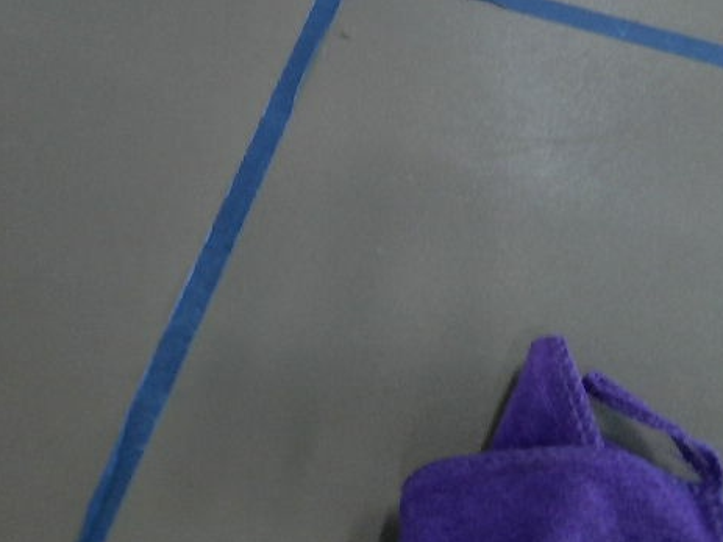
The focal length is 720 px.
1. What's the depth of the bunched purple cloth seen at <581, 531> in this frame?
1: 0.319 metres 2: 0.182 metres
2
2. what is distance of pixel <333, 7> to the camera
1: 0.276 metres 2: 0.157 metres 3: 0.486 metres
1
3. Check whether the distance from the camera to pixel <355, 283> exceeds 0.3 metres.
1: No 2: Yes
1
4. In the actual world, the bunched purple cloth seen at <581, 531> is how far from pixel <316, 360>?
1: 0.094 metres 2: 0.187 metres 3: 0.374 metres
1
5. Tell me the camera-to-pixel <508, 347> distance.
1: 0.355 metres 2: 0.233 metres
2
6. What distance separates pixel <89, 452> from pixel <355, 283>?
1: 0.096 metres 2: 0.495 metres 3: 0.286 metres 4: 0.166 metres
1
